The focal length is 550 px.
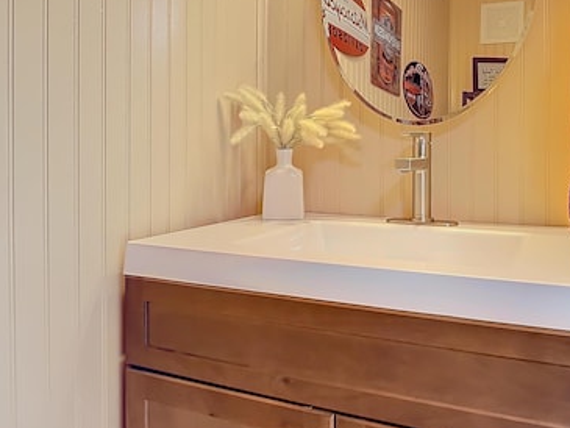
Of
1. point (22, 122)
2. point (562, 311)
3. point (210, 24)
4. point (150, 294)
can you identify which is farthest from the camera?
point (210, 24)

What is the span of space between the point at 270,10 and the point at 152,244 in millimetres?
783

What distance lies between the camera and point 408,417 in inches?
33.2

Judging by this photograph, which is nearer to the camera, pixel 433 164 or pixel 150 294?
pixel 150 294

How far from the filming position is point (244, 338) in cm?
98

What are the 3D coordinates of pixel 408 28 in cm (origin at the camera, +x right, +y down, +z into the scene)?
(30, -45, 128)

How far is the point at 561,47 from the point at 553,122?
168 millimetres

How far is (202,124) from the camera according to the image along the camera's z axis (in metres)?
1.29

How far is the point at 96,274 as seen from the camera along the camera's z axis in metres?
1.07

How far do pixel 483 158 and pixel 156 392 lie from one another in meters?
0.85

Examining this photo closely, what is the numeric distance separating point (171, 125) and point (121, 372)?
1.65ft

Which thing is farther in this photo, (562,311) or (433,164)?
(433,164)

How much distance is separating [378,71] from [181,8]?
49cm

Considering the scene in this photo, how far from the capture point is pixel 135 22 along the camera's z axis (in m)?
1.09

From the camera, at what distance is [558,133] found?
1.15 metres

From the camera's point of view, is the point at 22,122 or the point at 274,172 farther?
the point at 274,172

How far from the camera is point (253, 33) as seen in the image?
144 centimetres

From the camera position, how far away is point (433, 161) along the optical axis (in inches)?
51.6

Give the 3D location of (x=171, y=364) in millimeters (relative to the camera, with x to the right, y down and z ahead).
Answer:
(-204, 271, 1068)

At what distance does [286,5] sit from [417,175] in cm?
61

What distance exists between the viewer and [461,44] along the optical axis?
1.22 metres

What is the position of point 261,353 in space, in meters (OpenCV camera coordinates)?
(-0.04, 0.23, 0.97)

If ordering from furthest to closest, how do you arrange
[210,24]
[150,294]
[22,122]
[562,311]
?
[210,24], [150,294], [22,122], [562,311]
